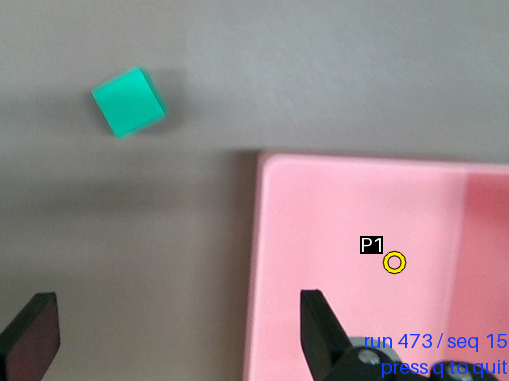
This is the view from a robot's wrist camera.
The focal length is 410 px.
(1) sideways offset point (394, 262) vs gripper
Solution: Right: 21.4 cm.
